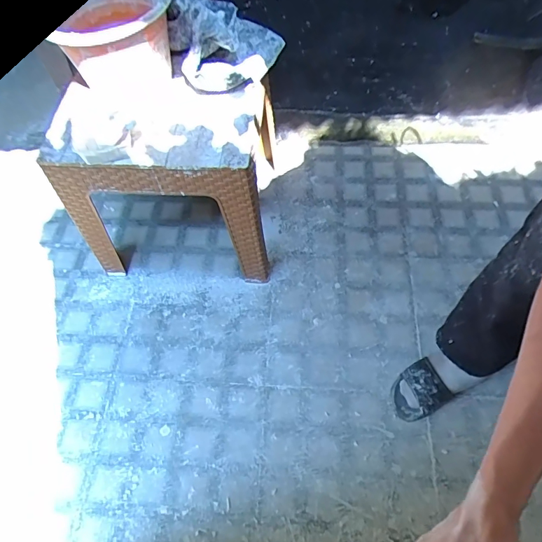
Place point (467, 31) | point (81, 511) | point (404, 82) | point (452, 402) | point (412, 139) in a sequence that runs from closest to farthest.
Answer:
point (81, 511), point (452, 402), point (467, 31), point (404, 82), point (412, 139)

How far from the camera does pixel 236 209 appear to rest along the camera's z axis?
0.917 meters

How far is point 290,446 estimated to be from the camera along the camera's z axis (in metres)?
0.977

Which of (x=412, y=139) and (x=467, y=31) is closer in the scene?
(x=467, y=31)

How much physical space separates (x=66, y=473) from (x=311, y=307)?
0.726 metres

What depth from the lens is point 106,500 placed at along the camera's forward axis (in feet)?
2.990

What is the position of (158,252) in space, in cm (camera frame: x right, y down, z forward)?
(-34.0, -5.6, 123.7)

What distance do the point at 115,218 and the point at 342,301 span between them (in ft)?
2.446

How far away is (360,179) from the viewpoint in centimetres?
139.8

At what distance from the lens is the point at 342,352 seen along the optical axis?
3.591ft

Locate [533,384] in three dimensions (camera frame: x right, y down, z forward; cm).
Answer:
(20.9, 9.0, 32.4)

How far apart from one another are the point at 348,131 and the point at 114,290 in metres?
0.938

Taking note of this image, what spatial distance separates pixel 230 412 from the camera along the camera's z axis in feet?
3.330

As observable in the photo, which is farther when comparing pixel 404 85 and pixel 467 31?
pixel 404 85

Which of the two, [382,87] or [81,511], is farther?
[382,87]

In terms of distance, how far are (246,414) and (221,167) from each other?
598 mm

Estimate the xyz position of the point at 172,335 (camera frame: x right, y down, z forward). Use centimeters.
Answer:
(-26.7, 17.4, 110.8)

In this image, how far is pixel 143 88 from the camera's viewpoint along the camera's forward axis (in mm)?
958

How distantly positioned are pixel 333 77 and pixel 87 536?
136.7 centimetres

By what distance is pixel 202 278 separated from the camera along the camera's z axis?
119.8cm

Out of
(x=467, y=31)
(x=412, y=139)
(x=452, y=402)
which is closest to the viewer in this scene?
(x=452, y=402)

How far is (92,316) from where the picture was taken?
112.6 centimetres

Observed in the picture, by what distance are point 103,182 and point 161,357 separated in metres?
0.473
